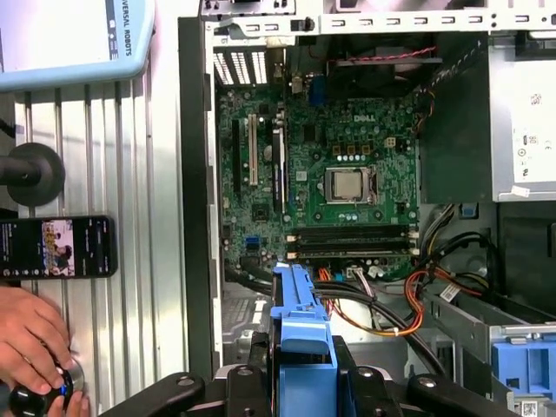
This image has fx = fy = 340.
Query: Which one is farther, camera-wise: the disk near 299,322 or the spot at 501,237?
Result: spot at 501,237
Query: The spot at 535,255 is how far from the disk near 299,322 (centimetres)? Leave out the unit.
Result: 36.3
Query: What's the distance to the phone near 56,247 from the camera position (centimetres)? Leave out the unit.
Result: 43.5
